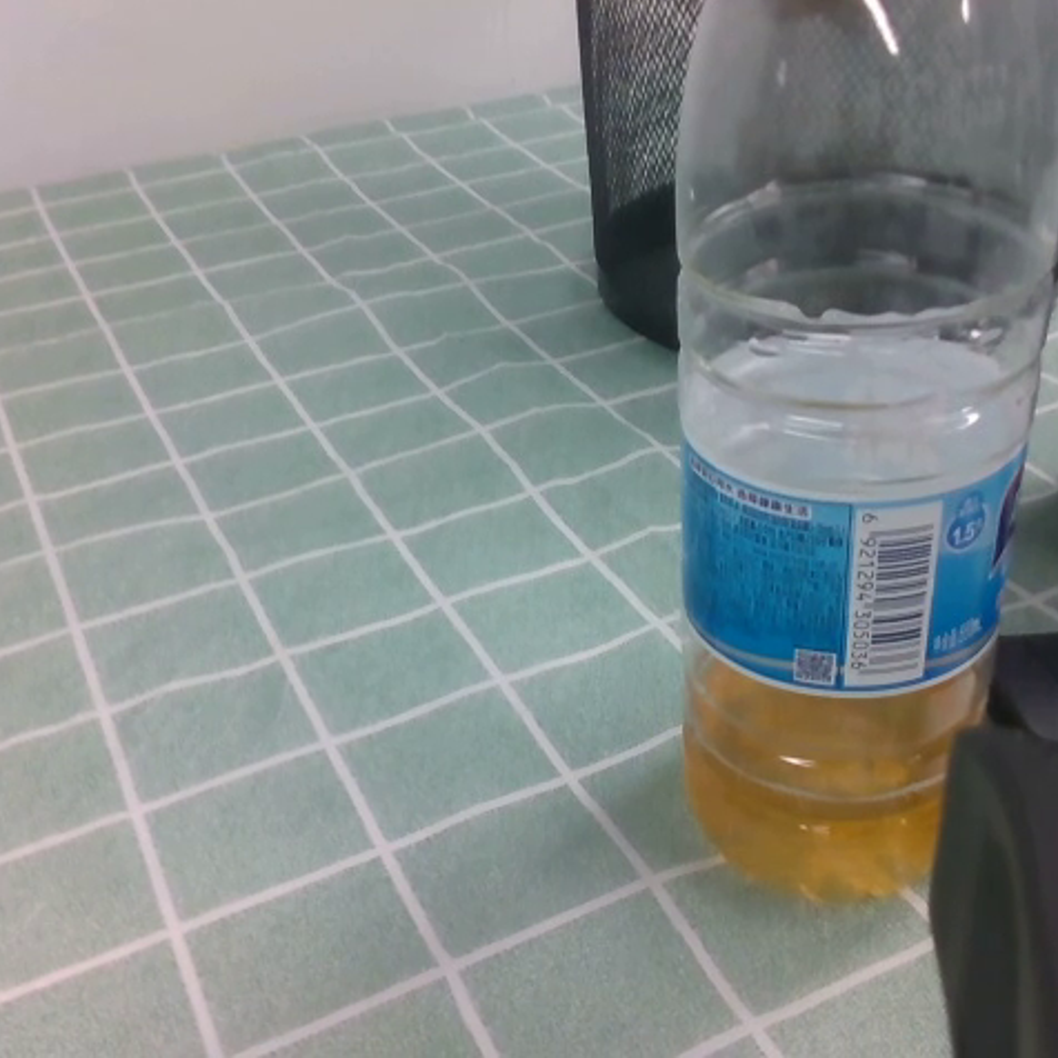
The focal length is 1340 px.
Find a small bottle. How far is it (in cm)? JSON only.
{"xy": [876, 163], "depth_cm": 21.1}
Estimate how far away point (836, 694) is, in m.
0.254
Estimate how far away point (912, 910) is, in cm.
28.8
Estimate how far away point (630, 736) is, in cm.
33.6
